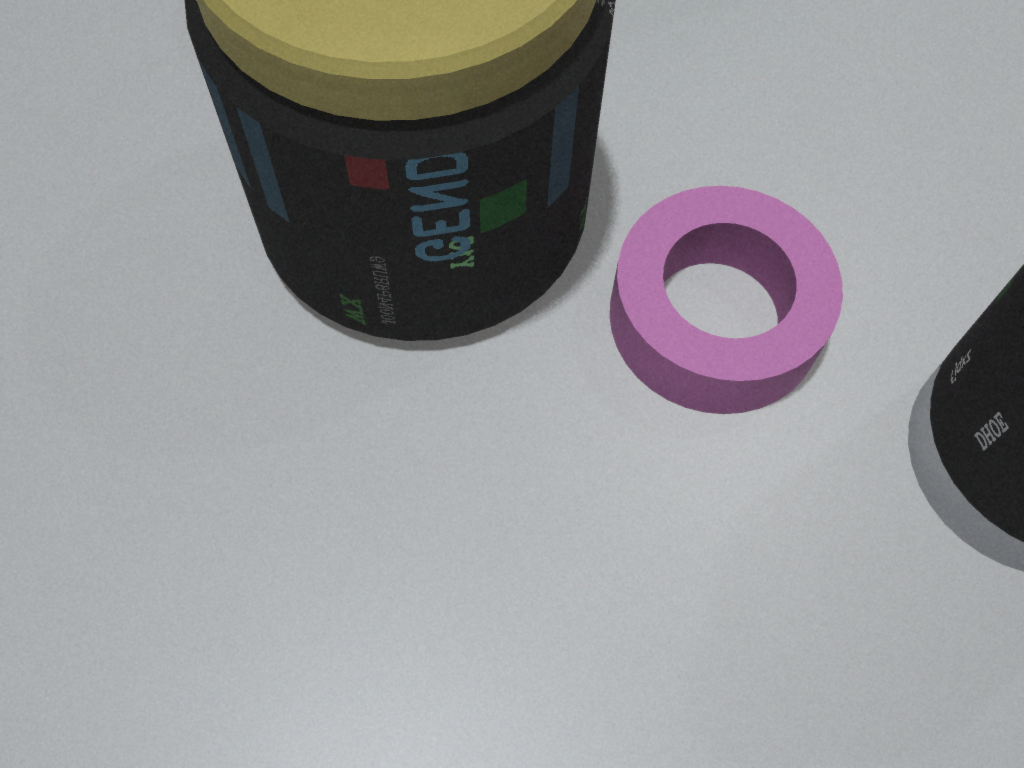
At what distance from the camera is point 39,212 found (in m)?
0.289

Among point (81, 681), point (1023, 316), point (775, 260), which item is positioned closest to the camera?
point (1023, 316)

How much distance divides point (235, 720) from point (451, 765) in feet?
0.156

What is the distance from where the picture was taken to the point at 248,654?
0.790 ft

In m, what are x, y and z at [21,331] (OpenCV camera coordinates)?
(-0.123, -0.013, 0.274)

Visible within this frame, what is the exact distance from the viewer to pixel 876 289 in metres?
0.283

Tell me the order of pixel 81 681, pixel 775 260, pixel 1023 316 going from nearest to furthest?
1. pixel 1023 316
2. pixel 81 681
3. pixel 775 260

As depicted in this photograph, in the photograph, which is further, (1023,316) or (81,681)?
(81,681)

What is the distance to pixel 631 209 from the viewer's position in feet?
0.959

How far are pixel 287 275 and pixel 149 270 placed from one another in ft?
0.139

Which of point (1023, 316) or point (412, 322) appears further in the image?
point (412, 322)

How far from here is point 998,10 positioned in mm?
325

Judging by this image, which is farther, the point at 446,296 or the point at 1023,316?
the point at 446,296

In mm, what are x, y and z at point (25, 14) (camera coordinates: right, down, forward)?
(-141, -107, 318)

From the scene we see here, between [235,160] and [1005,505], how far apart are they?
181 mm

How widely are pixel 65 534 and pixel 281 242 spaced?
84 mm

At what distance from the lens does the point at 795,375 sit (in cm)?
25.8

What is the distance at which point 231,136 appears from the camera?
0.224m

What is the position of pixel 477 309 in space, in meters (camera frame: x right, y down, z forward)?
(-0.008, -0.018, 0.259)

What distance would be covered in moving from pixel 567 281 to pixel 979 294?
0.350 ft

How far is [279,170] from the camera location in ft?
0.710

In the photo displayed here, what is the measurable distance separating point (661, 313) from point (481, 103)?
79 mm

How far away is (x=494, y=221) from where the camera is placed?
228mm
